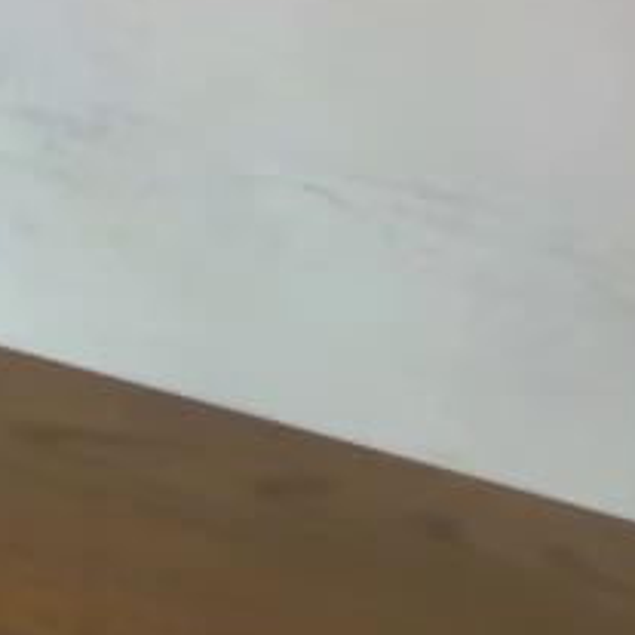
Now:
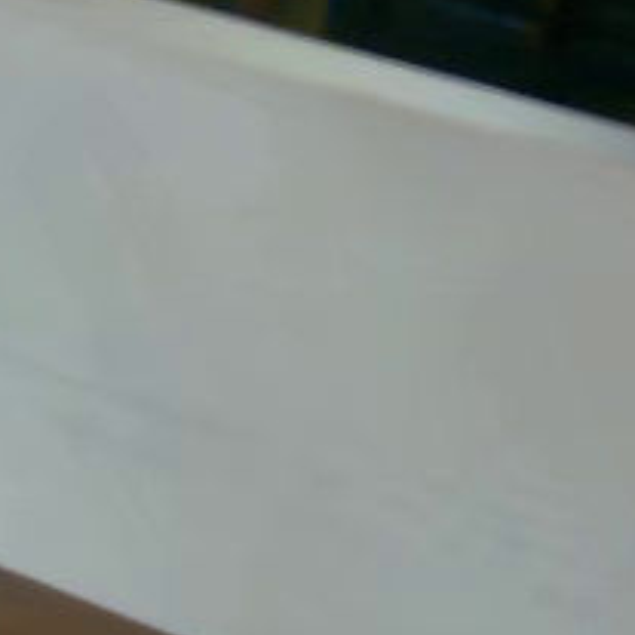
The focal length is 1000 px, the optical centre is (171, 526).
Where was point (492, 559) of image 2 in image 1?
[425, 252]
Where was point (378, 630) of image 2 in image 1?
[311, 343]
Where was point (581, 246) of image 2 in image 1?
out of view
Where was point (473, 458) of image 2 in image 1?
[400, 139]
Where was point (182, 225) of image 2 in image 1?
out of view
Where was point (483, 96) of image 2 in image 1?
out of view
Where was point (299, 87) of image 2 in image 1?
out of view
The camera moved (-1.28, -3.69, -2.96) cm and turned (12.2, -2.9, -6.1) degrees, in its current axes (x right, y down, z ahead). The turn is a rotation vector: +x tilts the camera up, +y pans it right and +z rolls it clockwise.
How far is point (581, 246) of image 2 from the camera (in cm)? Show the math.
In image 1: out of view, so can't triangulate
Depth by eye ≈ 54.9 cm
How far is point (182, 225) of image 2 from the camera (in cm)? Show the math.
In image 1: out of view, so can't triangulate
Depth by eye ≈ 60.1 cm
